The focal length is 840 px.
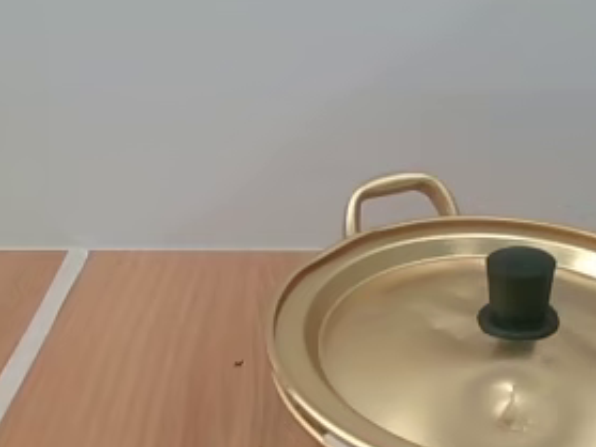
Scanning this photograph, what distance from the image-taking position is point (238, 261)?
0.49 m

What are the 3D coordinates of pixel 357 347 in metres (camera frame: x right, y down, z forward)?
(0.021, 0.043, 0.281)

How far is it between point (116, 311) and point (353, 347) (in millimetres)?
196

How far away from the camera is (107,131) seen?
475 millimetres

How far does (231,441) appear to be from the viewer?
1.127 feet

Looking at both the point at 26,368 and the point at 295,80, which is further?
the point at 295,80

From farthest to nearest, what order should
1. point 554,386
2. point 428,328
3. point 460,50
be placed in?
point 460,50 → point 428,328 → point 554,386

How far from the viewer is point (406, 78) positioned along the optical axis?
45.2 centimetres

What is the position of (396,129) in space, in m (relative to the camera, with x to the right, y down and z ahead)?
(0.055, -0.051, 0.465)

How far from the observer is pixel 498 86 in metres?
0.45

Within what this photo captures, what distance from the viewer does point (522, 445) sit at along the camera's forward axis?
0.23m

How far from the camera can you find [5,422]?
361mm

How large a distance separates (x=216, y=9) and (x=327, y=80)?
0.07 meters

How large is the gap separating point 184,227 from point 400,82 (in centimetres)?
15.1

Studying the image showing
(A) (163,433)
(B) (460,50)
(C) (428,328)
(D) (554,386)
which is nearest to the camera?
(D) (554,386)

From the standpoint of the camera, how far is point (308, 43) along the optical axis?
1.469 ft

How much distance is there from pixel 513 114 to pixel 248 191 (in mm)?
155

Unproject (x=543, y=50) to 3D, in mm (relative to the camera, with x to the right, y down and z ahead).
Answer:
(131, -92, 441)

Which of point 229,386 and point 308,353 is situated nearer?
point 308,353

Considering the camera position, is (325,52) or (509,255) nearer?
(509,255)

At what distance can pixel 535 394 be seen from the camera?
24.8cm

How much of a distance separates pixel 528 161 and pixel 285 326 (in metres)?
0.24

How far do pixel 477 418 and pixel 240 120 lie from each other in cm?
26.6
